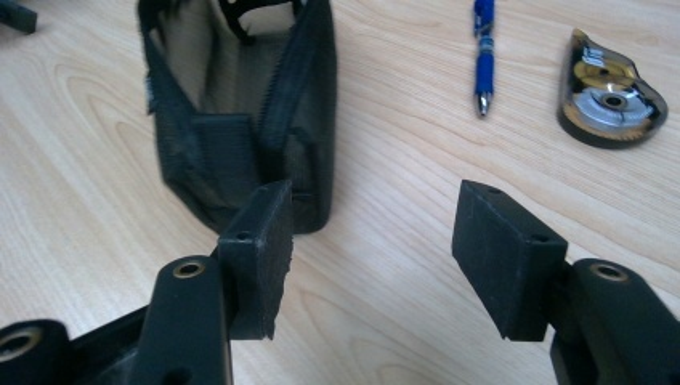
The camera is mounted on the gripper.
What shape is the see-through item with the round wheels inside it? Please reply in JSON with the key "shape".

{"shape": "teardrop"}

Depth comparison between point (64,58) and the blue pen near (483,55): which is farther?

point (64,58)

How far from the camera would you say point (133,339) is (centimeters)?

6.4 cm

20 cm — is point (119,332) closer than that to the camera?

yes

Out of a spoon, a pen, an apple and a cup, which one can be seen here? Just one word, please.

Pen

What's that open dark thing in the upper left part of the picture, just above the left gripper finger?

a zippered fabric pouch

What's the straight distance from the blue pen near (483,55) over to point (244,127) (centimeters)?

19.0 cm

